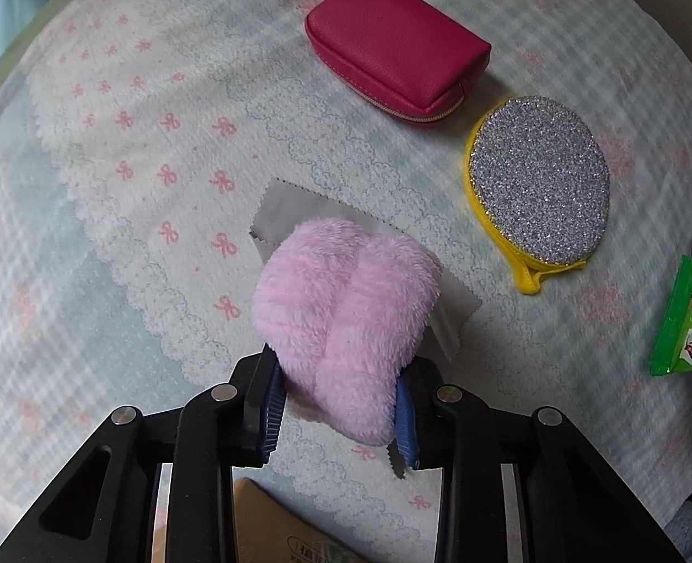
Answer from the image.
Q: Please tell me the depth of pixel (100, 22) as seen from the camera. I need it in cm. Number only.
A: 18
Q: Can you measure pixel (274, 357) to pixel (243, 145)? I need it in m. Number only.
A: 0.14
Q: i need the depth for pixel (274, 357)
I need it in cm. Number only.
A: 9
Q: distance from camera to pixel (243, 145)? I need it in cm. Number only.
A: 19
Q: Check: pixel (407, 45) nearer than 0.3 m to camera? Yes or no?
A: yes
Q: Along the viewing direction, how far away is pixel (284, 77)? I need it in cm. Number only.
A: 18
